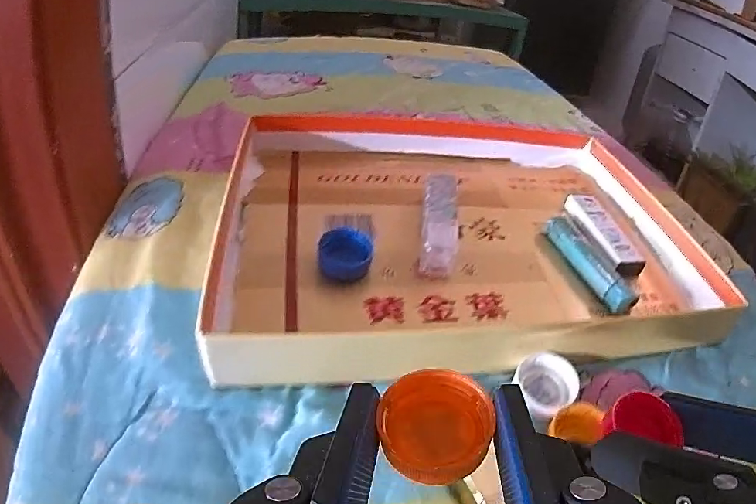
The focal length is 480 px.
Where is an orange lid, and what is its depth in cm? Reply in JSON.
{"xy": [437, 419], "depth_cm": 12.4}
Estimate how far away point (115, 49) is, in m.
0.259
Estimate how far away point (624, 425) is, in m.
0.150
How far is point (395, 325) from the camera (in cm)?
23.7
